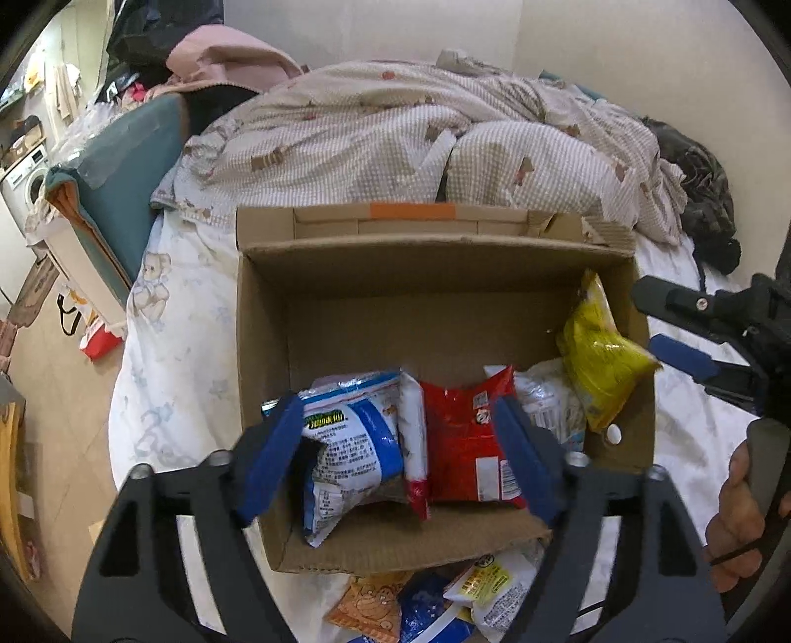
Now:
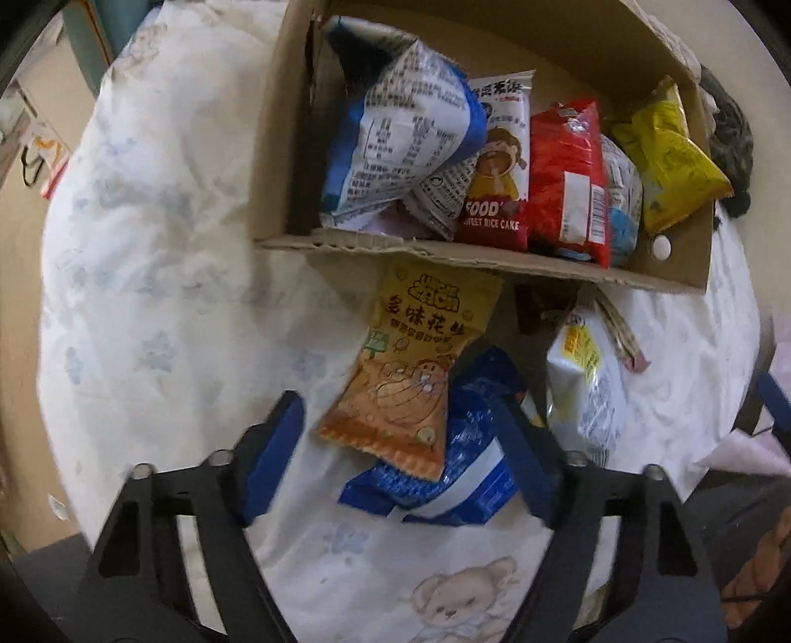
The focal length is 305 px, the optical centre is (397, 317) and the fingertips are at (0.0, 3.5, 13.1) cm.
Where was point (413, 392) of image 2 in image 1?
[376, 604]
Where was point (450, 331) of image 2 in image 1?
[400, 571]
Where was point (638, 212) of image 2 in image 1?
[582, 420]
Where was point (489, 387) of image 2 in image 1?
[426, 598]
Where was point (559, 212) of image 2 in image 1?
[475, 487]
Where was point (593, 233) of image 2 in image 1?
[505, 494]
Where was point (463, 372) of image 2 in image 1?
[413, 587]
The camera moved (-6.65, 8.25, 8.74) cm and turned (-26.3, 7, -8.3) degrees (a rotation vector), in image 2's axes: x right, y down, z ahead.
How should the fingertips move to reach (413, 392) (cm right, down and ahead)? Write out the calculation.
Match in image 1: (376, 604)
Lens distortion: too large to triangulate
Depth ≈ 12.2 cm
Right of the camera = (x − centre x) × depth / focal length = (413 − 397) × 12.2 / 305 = 0.6 cm
Down from the camera = (y − centre y) × depth / focal length = (392 − 317) × 12.2 / 305 = 3.0 cm
Offset = (right, down, depth) − fingertips = (0.6, 3.0, 12.2) − (0.0, 3.5, 13.1) = (0.6, -0.5, -0.9) cm
Between the fingers? yes
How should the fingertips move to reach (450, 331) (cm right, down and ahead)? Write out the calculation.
Match in image 1: (400, 571)
Lens distortion: significant, but it mostly cancels in the depth
With the camera's turn undone = (400, 571) rotated by (26.3, -7, 8.3) degrees = (345, 388)
Disparity in x = 345 − 450 = -105 px
Pixels from centre = 345 − 397 = -52 px
Depth = (focal length × move right − pixels from centre × move ahead) / disparity = (305 × (-6.65) − (-52) × 8.74) / (-105) = (-2028.25 − (-454.48)) / (-105) = -1573.77 / (-105) = 15.0 cm
Right of the camera = (x − centre x) × depth / focal length = (450 − 397) × 15.0 / 305 = 2.6 cm
Down from the camera = (y − centre y) × depth / focal length = (331 − 317) × 15.0 / 305 = 0.7 cm
Offset = (right, down, depth) − fingertips = (2.6, 0.7, 15.0) − (0.0, 3.5, 13.1) = (2.6, -2.8, 1.9) cm
Between the fingers? no
